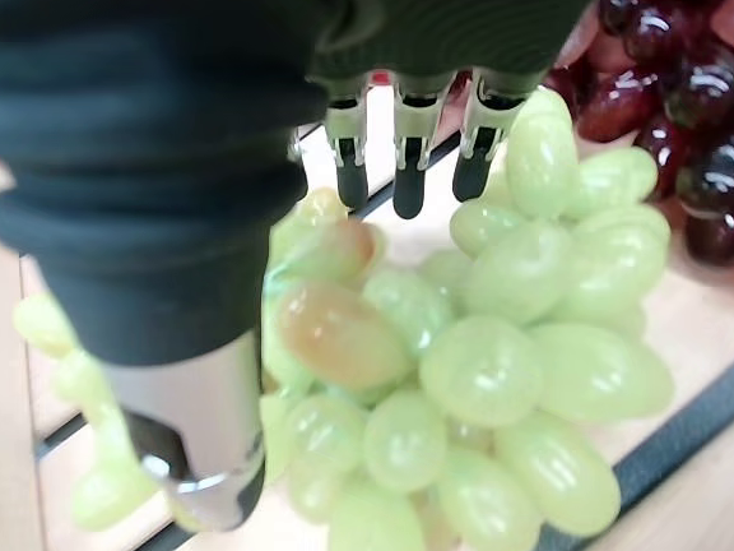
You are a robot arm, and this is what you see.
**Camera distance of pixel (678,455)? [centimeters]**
Around 13.1 centimeters.

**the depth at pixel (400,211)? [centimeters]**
17.5 centimeters or so.

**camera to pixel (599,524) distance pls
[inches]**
About 4.3 inches from the camera.

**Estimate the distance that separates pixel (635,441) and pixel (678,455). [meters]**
I get 0.013 meters.

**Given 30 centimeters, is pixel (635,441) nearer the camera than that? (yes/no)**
yes

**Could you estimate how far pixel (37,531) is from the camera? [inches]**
Depth: 6.3 inches.

